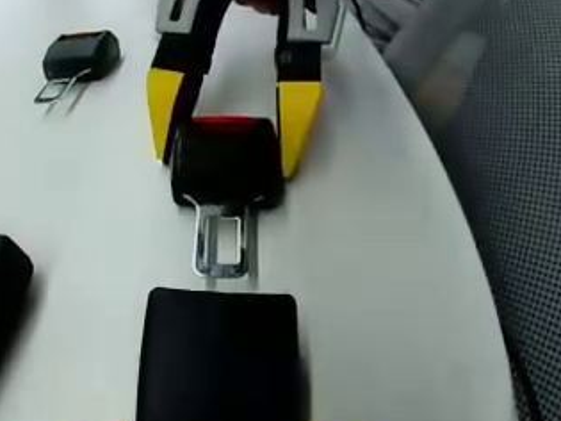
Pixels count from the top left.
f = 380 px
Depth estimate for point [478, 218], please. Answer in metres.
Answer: ~0.200 m
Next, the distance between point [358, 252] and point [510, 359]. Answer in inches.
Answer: ~3.8 in
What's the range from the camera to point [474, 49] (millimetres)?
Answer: ~218 mm
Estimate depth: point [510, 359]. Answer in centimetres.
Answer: ~15.1 cm
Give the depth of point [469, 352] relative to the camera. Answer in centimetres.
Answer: ~14.8 cm
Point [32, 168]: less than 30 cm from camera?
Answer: Yep
